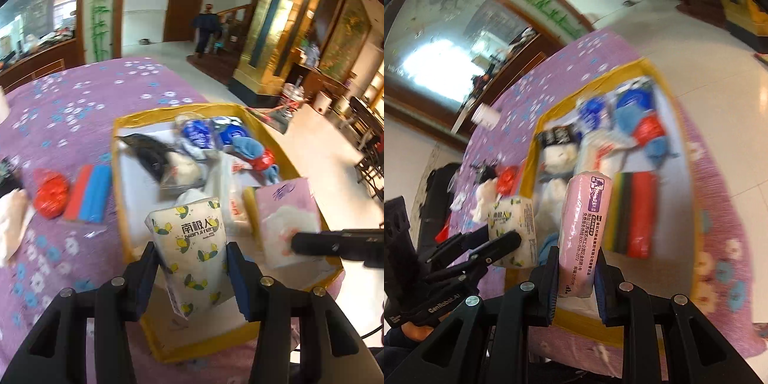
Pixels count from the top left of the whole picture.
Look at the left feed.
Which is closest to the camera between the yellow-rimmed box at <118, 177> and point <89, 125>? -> The yellow-rimmed box at <118, 177>.
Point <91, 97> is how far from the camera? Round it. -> 35 cm.
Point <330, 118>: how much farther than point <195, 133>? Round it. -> 236 cm.
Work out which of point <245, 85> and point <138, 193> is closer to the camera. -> Point <138, 193>.
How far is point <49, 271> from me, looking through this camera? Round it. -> 15 cm.
